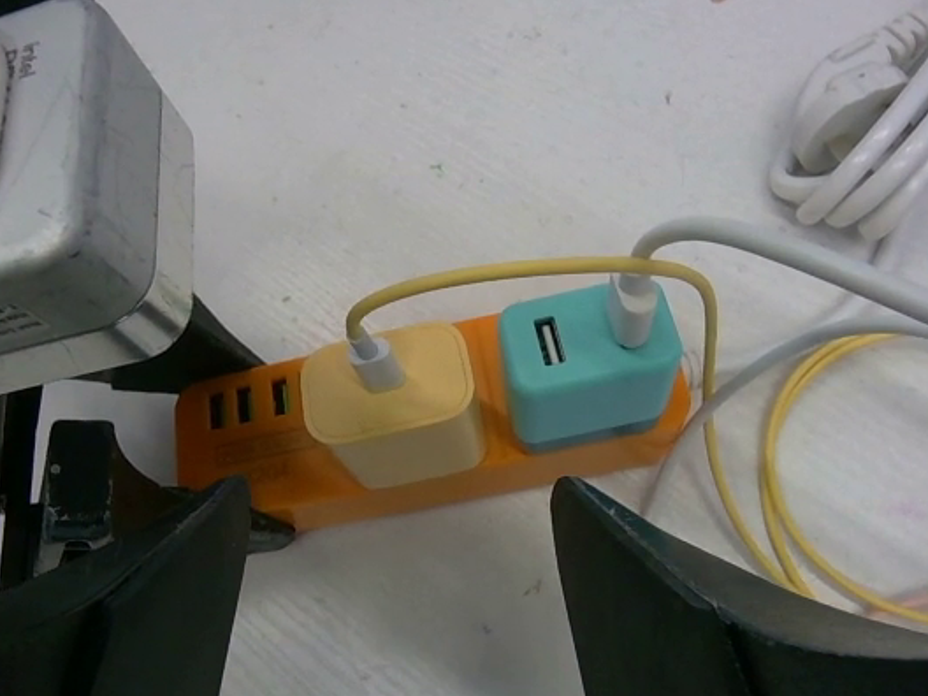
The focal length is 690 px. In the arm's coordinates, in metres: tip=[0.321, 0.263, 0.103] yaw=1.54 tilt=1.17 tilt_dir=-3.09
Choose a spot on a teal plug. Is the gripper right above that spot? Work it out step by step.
Teal plug: at (586, 375)
Where the gripper would land: (452, 538)
Offset right in the image ≈ 0.042 m
Offset up in the image ≈ 0.029 m
Image right, in the arm's axes = (cos(yaw), sin(yaw)) = (cos(1.54), sin(1.54)) = (0.031, 1.000)
Image up, in the arm's axes = (-sin(yaw), cos(yaw)) = (-1.000, 0.031)
Move = offset right * image right + offset up * image up = 0.042 * (0.031, 1.000) + 0.029 * (-1.000, 0.031) = (-0.028, 0.043) m
Goal = tip + move = (0.321, 0.263) + (-0.028, 0.043) = (0.293, 0.306) m
Distance to move = sqrt((-0.028)^2 + 0.043^2) = 0.051 m
Lined up (within 0.02 m)? 0.051 >= 0.02, so no
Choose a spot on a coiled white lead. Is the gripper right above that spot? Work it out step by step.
Coiled white lead: at (867, 120)
Where the gripper would land: (452, 538)
Offset right in the image ≈ 0.133 m
Offset up in the image ≈ 0.119 m
Image right, in the arm's axes = (cos(yaw), sin(yaw)) = (cos(1.54), sin(1.54)) = (0.031, 1.000)
Image up, in the arm's axes = (-sin(yaw), cos(yaw)) = (-1.000, 0.031)
Move = offset right * image right + offset up * image up = 0.133 * (0.031, 1.000) + 0.119 * (-1.000, 0.031) = (-0.115, 0.137) m
Goal = tip + move = (0.321, 0.263) + (-0.115, 0.137) = (0.206, 0.400) m
Distance to move = sqrt((-0.115)^2 + 0.137^2) = 0.179 m
Lined up (within 0.02 m)? 0.179 >= 0.02, so no
